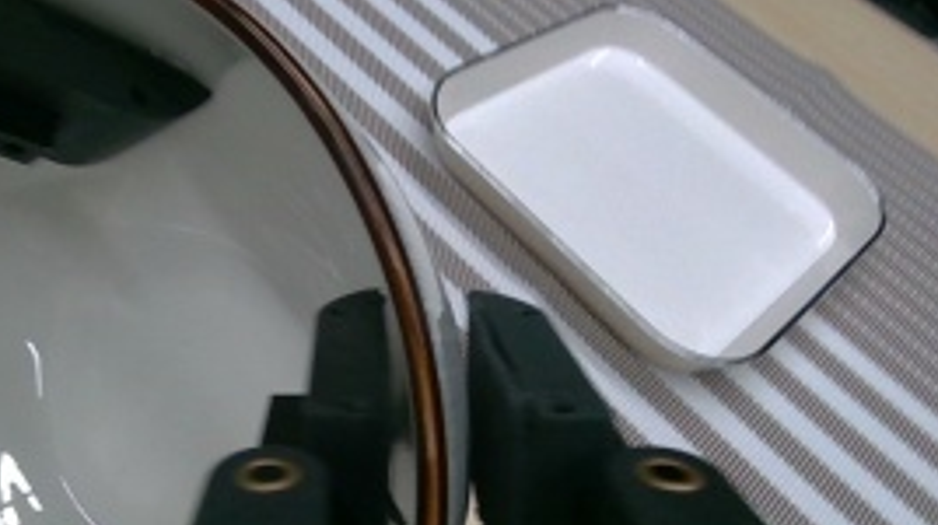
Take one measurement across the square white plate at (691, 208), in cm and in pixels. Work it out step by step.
Physical size: about 15.1 cm
Opposite edges: (524, 43), (797, 309)
Apparent size = sqrt((797 - 524)^2 + (309 - 43)^2) = 381 px
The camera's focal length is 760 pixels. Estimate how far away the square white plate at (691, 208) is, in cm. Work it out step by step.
Depth = focal length * physical size / apparent size = 760 * 15.1 / 381 = 30.1 cm
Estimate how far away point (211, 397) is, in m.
0.138
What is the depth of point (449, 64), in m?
0.327
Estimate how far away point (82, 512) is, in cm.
15.1
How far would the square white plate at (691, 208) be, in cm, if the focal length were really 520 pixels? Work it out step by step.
Depth = focal length * physical size / apparent size = 520 * 15.1 / 381 = 20.6 cm
